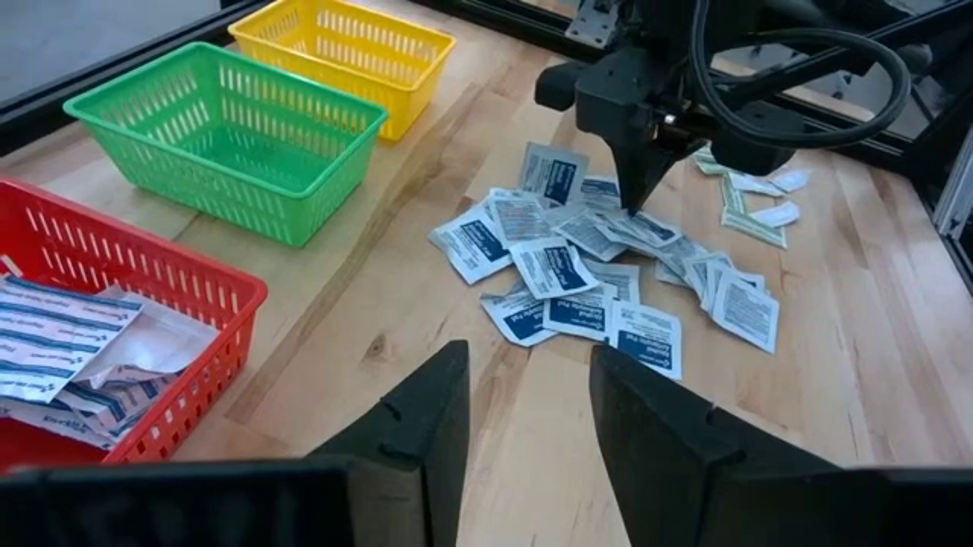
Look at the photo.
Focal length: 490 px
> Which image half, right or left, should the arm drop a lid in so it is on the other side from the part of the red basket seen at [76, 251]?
Right.
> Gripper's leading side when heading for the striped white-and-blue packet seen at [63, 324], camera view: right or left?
Left.
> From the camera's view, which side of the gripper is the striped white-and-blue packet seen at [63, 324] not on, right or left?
Right.
